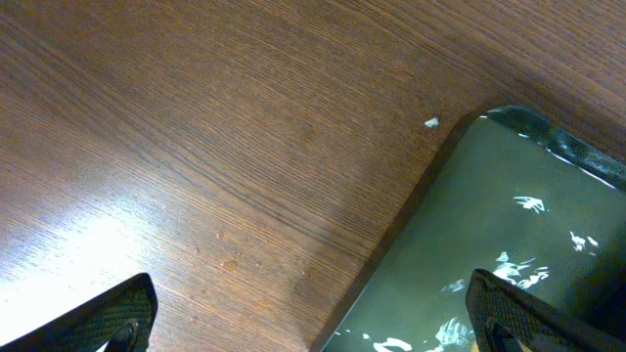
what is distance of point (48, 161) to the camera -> 263 mm
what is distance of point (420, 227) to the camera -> 249 mm
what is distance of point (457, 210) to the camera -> 243 mm
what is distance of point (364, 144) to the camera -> 239 mm
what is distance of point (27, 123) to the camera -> 256 mm
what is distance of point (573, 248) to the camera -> 242 mm
